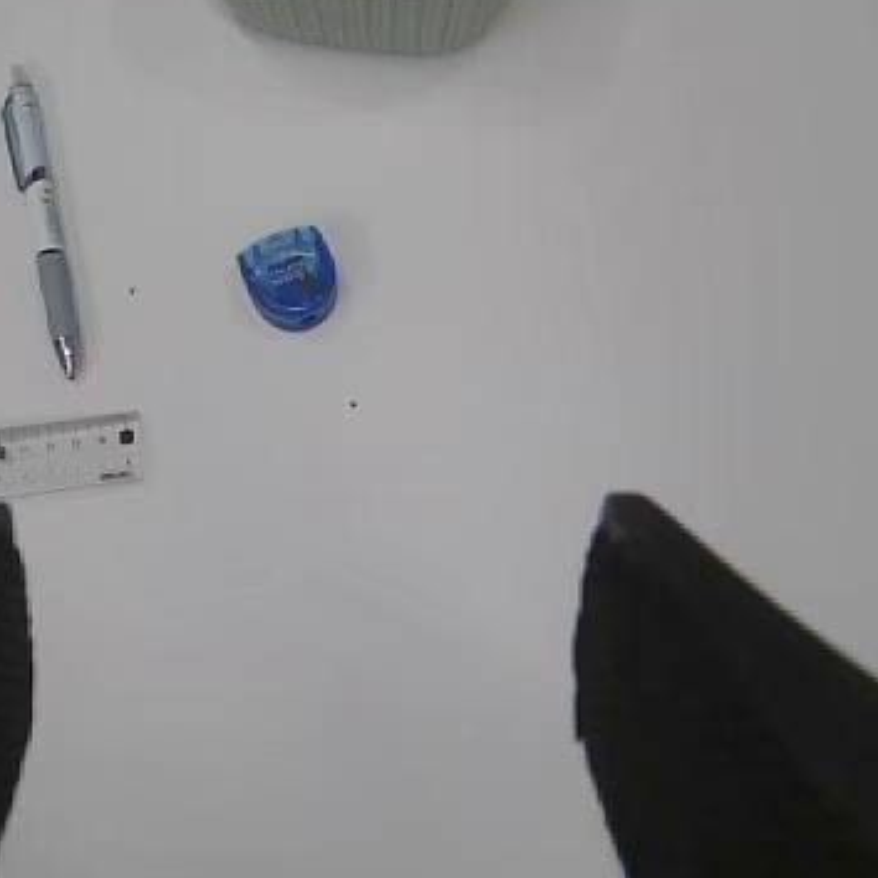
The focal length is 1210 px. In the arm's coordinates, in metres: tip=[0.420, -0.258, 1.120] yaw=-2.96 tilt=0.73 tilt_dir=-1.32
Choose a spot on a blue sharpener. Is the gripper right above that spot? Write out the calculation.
Blue sharpener: at (283, 276)
Going straight down, the gripper lands at: (335, 624)
Offset right in the picture ≈ -0.018 m
Offset up in the picture ≈ 0.133 m
Picture right, in the arm's axes = (cos(yaw), sin(yaw)) = (cos(-2.96), sin(-2.96)) = (-0.984, -0.181)
Picture up, in the arm's axes = (-sin(yaw), cos(yaw)) = (0.181, -0.984)
Move = offset right · picture right + offset up · picture up = -0.018 · (-0.984, -0.181) + 0.133 · (0.181, -0.984) = (0.042, -0.128) m
Target = tip + move = (0.420, -0.258) + (0.042, -0.128) = (0.462, -0.386) m
Length of the move = √(0.042² + (-0.128)²) = 0.135 m
Lined up (within 0.02 m)? 0.135 ≥ 0.02, so no
